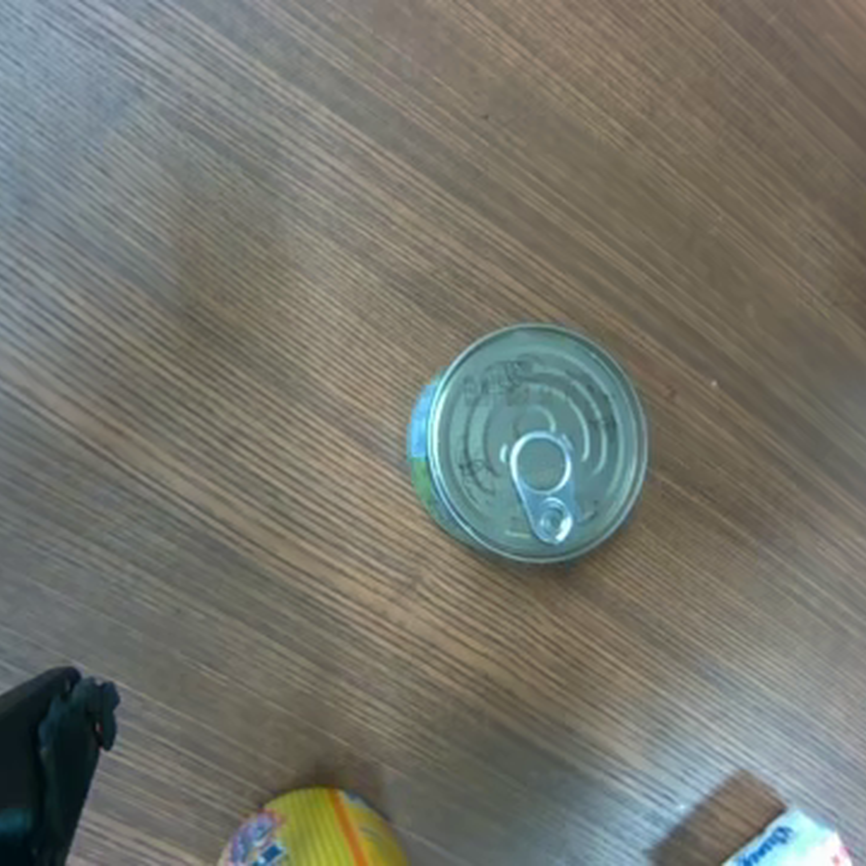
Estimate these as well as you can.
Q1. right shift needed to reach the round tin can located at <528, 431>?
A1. yes

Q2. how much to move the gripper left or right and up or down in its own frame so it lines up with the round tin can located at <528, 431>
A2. right by 1.3 cm; down by 3.6 cm

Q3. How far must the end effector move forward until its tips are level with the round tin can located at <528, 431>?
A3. around 15.3 cm

